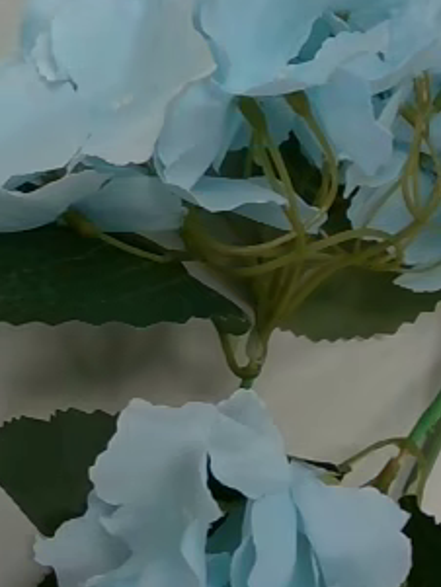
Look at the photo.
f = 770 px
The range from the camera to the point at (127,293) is 15.1 centimetres.
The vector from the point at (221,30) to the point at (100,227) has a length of 4.8 centimetres.
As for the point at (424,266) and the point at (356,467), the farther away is the point at (356,467).
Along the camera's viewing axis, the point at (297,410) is 25.9 centimetres out.
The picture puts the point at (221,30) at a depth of 14.0 centimetres.
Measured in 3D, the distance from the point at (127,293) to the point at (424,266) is 11.0 centimetres.
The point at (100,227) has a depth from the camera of 16.0 centimetres.
